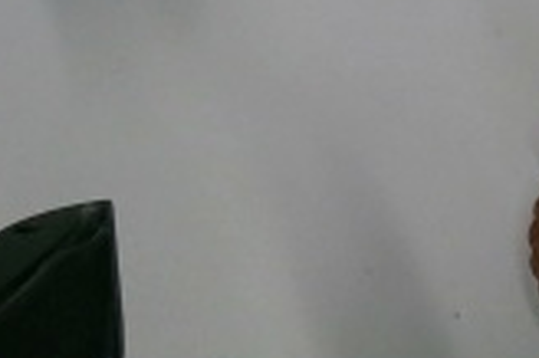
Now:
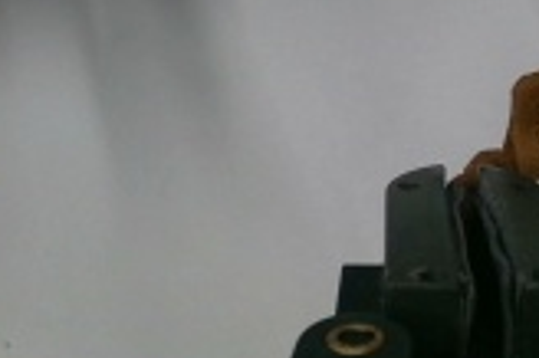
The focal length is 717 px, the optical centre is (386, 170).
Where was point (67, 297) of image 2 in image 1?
[6, 185]
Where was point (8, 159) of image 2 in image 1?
out of view
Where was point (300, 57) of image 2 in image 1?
out of view
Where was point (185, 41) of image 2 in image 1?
out of view
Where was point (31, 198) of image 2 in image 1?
out of view
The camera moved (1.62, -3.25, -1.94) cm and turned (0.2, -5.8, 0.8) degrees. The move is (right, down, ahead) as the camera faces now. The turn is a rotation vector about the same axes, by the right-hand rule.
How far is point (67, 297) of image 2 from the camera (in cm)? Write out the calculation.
Match in image 1: (6, 185)
Lens distortion: small
Corrected for the turn = (6, 185) rotated by (-0.2, 5.8, -0.8) degrees = (95, 191)
Disparity in y = 191 − 297 = -106 px
Pixels from centre = 191 − 170 = 21 px
Depth = (focal length × move down − pixels from centre × move ahead) ÷ disparity = (717 × (-3.25) − 21 × (-1.94)) ÷ (-106) = (-2330.25 − (-40.74)) ÷ (-106) = -2289.51 ÷ (-106) = 21.6 cm
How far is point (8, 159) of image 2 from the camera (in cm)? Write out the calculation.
Match in image 1: out of view, so can't triangulate
Depth by eye ≈ 24.0 cm
